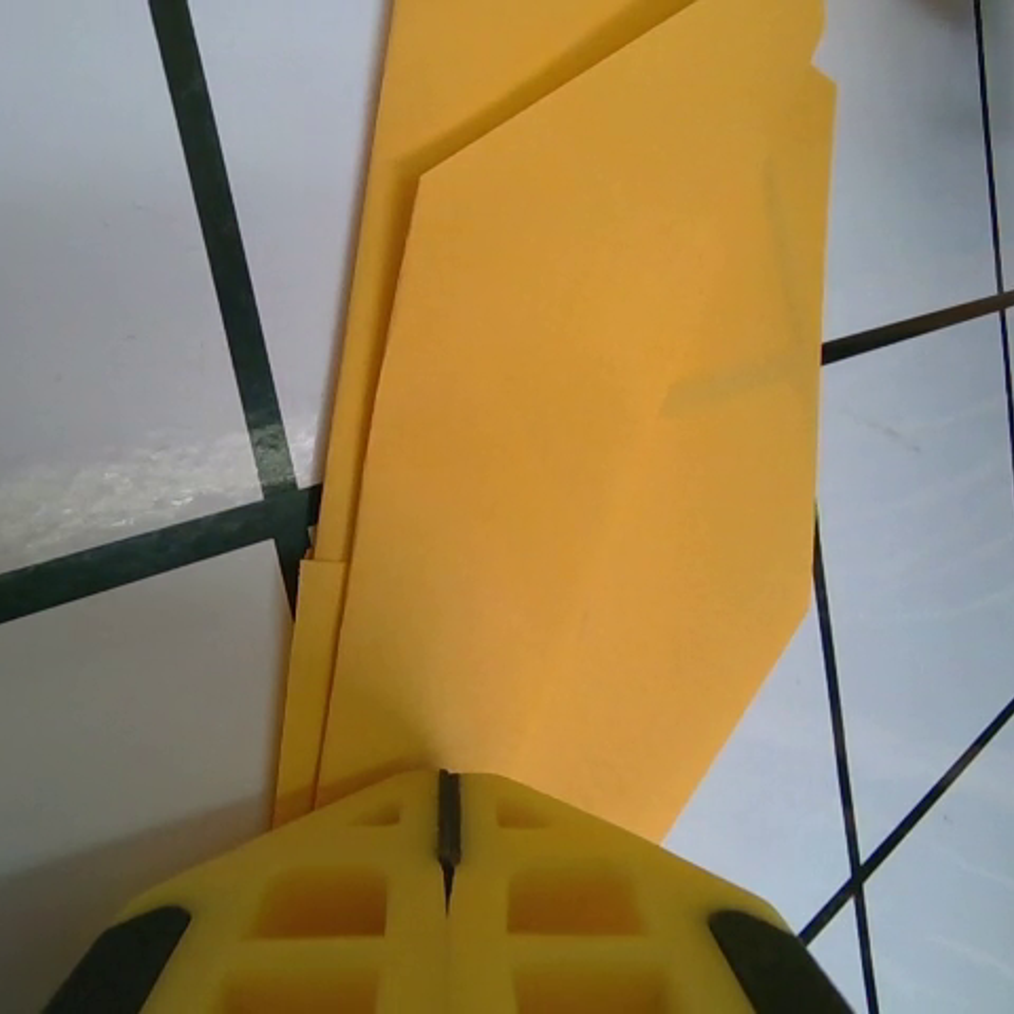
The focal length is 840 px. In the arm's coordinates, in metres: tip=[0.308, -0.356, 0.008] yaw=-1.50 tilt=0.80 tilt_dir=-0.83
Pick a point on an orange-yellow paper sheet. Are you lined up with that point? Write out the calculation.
Orange-yellow paper sheet: pixel (554, 592)
Going straight down, the gripper lands at: (427, 806)
Offset right in the image ≈ 0.019 m
Offset up in the image ≈ 0.024 m
Image right, in the arm's axes = (cos(yaw), sin(yaw)) = (cos(-1.50), sin(-1.50)) = (0.071, -0.997)
Image up, in the arm's axes = (-sin(yaw), cos(yaw)) = (0.997, 0.071)
Move = offset right · image right + offset up · image up = 0.019 · (0.071, -0.997) + 0.024 · (0.997, 0.071) = (0.025, -0.017) m
New position = tip + move = (0.308, -0.356) + (0.025, -0.017) = (0.333, -0.373) m
Distance to move = √(0.025² + (-0.017)²) = 0.030 m
Lined up (within 0.02 m)? 0.030 ≥ 0.02, so no
